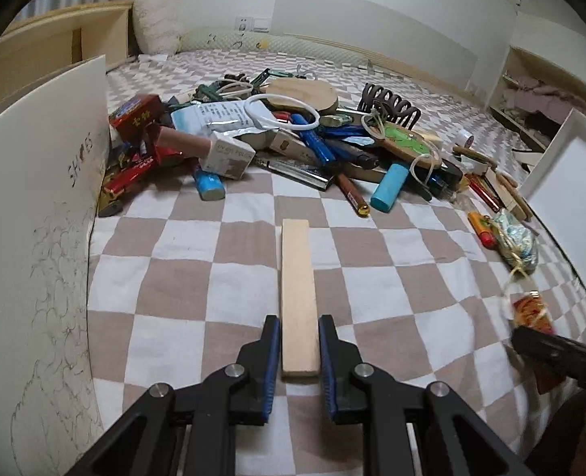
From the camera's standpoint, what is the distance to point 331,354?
83 mm

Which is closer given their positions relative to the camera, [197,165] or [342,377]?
[342,377]

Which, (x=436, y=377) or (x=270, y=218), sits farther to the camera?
(x=270, y=218)

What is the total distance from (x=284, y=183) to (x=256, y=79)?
179 millimetres

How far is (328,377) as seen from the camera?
76 mm

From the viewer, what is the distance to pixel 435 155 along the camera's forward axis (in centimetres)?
24.6

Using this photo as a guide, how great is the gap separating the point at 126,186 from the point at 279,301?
14.9 centimetres

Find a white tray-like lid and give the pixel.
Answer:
[574, 202]

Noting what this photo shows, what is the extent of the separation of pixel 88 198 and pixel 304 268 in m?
0.163

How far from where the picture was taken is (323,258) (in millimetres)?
156

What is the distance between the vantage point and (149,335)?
10.3 centimetres

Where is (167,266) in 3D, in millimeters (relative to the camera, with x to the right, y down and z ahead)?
(-74, 16, 133)

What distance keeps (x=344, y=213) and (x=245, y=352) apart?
138mm

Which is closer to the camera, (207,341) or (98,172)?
(207,341)

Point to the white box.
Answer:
(41, 210)

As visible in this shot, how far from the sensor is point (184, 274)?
0.132 metres

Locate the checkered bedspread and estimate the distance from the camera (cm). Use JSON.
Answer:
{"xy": [203, 291], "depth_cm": 12.6}

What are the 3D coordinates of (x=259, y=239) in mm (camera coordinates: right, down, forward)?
(-22, 1, 161)

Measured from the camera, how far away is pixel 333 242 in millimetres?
168

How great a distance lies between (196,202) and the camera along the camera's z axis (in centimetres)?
18.1

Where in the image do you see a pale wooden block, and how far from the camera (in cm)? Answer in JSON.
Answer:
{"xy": [298, 299], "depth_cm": 12.5}
